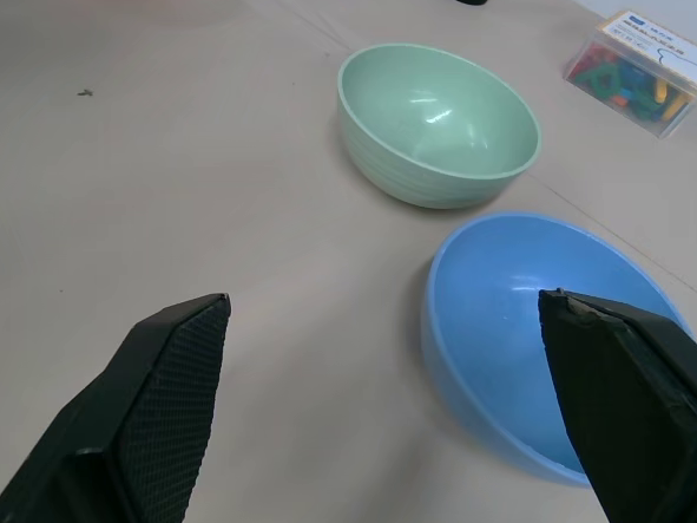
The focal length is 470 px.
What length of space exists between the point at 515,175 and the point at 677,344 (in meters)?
0.214

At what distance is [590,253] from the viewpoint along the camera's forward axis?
0.257 meters

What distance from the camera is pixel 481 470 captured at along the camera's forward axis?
21.0cm

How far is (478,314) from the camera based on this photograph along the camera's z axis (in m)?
0.253

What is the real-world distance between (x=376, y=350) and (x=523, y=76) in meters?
0.358

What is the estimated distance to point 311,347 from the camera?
0.229m

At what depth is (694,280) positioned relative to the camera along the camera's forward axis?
33.8 centimetres

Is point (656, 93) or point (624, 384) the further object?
point (656, 93)

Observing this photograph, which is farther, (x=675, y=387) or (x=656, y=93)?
(x=656, y=93)

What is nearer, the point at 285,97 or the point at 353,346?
the point at 353,346

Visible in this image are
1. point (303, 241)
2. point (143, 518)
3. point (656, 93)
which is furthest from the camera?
point (656, 93)

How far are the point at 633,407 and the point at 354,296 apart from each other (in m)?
0.189

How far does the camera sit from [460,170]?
321 millimetres

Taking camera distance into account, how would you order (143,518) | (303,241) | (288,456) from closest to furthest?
(143,518) < (288,456) < (303,241)

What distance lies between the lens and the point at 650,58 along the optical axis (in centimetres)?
43.0

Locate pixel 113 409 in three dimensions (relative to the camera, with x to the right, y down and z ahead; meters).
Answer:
(-0.031, 0.019, 0.060)

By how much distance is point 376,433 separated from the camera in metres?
0.211

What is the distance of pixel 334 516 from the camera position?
0.185 metres

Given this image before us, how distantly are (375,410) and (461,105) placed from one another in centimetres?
24.0

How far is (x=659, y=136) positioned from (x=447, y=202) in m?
0.315

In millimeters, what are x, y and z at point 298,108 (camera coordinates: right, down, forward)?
(-36, -112, 337)

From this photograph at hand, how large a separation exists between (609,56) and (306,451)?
464 mm

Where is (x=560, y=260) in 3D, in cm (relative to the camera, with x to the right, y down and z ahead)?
(11.9, -0.1, 26.2)
